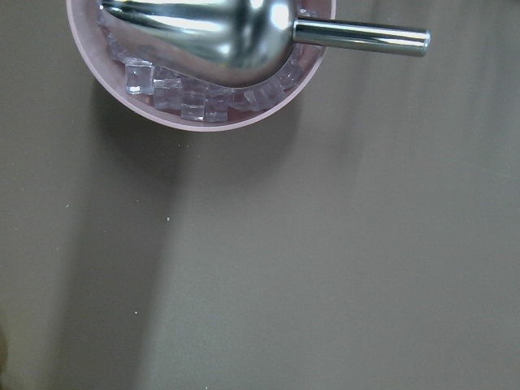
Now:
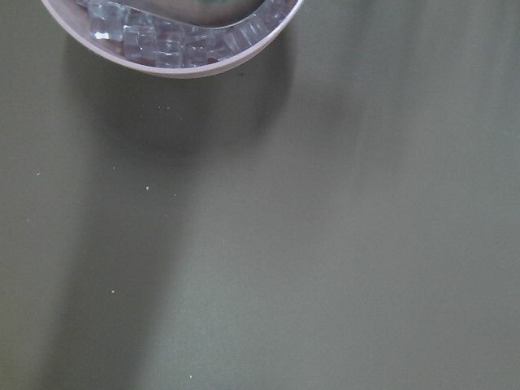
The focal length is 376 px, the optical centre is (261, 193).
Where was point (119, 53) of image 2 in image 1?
[148, 103]
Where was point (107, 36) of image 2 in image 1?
[139, 89]
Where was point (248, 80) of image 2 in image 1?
[259, 122]
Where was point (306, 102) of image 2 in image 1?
[311, 142]
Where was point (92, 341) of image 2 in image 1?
[116, 357]
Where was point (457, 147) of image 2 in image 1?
[443, 182]
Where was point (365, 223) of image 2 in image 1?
[362, 250]
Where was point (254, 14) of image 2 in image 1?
[273, 76]
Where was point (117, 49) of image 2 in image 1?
[145, 99]
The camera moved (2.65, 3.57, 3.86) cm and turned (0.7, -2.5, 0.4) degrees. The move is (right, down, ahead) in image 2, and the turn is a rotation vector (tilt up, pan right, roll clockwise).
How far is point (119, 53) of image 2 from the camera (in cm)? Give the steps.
Same point in image 1: (148, 103)
Lens distortion: small
With the camera's turn undone = (148, 103) rotated by (-0.7, 2.5, -0.4) degrees = (165, 110)
Shift in y = 110 - 53 = 57 px
Pixels from centre = 110 - 193 = -83 px
Depth = (focal length * move down - pixels from centre * move ahead) / shift = (376 * 3.57 - (-83) * 3.86) / 57 = (1342.32 - (-320.38)) / 57 = 1662.7 / 57 = 29.2 cm
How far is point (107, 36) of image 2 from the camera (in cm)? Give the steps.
Same point in image 1: (139, 89)
Lens distortion: small
With the camera's turn undone = (139, 89) rotated by (-0.7, 2.5, -0.4) degrees = (157, 96)
Shift in y = 96 - 36 = 60 px
Pixels from centre = 96 - 193 = -97 px
Depth = (focal length * move down - pixels from centre * move ahead) / shift = (376 * 3.57 - (-97) * 3.86) / 60 = (1342.32 - (-374.42)) / 60 = 1716.74 / 60 = 28.6 cm
